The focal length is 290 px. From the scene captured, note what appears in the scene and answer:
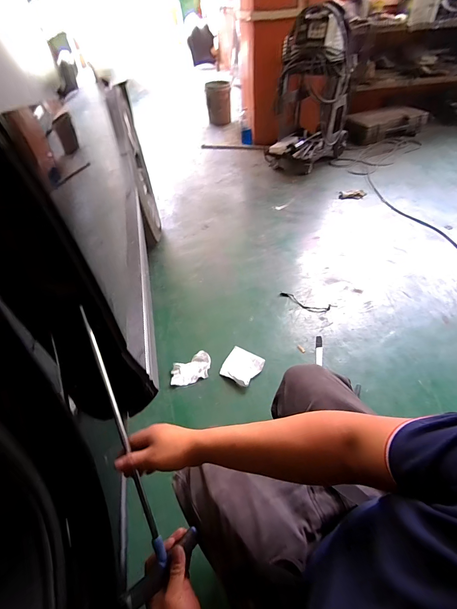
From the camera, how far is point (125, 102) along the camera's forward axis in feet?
4.840

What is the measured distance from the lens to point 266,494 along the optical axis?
1.626 feet

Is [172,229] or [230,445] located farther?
[172,229]

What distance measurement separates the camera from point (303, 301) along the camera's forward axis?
1.339 metres

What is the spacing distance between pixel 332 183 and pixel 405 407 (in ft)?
5.890

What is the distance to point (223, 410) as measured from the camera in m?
0.995

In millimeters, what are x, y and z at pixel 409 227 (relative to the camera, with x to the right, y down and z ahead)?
(1075, -449, 1699)

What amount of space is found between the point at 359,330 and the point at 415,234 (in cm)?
88.2

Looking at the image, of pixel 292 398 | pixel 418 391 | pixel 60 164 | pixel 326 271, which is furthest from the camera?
pixel 326 271

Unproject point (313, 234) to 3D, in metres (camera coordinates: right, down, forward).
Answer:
(0.510, -0.414, 1.742)

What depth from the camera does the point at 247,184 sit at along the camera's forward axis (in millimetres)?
2484

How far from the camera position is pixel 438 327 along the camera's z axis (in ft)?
3.810

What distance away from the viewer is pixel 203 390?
105.7 cm

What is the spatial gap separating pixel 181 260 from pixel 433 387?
1.279m

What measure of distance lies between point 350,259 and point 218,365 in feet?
2.938

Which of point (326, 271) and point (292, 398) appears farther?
point (326, 271)

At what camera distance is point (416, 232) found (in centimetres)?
167.5

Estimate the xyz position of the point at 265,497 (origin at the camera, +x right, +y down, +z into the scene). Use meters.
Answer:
(0.066, 0.346, 0.492)

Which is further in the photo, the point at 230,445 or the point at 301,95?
the point at 301,95

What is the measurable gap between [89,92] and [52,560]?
0.926 m

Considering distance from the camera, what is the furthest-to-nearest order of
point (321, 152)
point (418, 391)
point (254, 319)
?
point (321, 152) > point (254, 319) > point (418, 391)

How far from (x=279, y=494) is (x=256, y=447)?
16.3 centimetres

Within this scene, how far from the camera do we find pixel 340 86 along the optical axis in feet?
6.601
